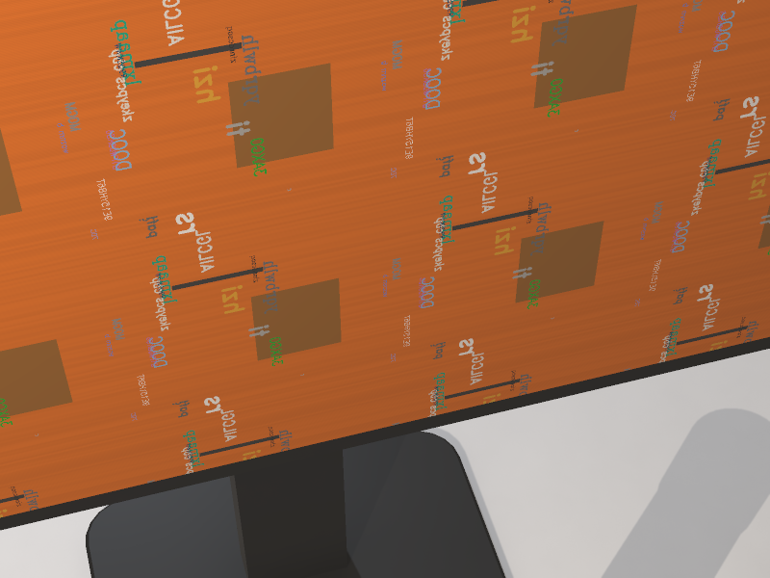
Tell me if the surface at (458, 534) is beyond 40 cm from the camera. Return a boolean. True
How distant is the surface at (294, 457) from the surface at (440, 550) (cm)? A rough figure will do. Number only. 15
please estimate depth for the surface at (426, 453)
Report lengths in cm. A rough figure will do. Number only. 90
